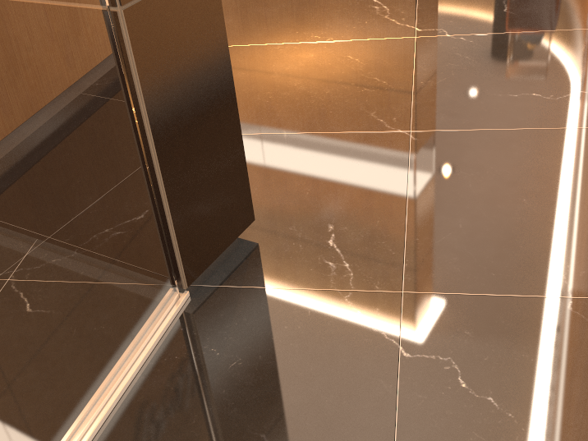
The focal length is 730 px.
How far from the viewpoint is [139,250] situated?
199 cm

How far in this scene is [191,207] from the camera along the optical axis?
2152 millimetres

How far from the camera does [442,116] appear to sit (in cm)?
308

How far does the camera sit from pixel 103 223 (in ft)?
5.93

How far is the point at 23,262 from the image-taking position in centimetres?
154

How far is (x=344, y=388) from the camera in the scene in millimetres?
1915

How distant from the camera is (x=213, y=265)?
240 centimetres

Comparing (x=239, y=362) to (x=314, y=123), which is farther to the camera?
(x=314, y=123)

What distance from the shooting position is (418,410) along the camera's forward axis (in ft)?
6.03

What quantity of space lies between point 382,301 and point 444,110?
1.24m

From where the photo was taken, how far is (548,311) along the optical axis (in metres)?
2.08

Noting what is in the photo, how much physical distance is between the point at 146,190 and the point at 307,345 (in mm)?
625

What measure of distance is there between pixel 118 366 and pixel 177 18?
95 centimetres

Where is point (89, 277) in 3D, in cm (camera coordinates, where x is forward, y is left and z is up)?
(177, 51, -14)

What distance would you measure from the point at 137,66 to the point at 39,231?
50 cm

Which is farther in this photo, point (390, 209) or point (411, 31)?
point (411, 31)

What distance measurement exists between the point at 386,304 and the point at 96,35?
3.64 feet

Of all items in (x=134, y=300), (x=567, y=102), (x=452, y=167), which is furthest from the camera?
(x=567, y=102)

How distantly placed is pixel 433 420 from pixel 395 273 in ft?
1.89

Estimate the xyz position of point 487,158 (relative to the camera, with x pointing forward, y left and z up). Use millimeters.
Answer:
(2779, -722, 233)

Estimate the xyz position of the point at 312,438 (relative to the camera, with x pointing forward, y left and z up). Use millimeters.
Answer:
(1794, -45, -536)

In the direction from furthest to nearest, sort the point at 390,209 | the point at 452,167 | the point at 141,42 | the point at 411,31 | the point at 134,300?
the point at 411,31 > the point at 452,167 > the point at 390,209 > the point at 134,300 > the point at 141,42

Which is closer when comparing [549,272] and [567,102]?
[549,272]
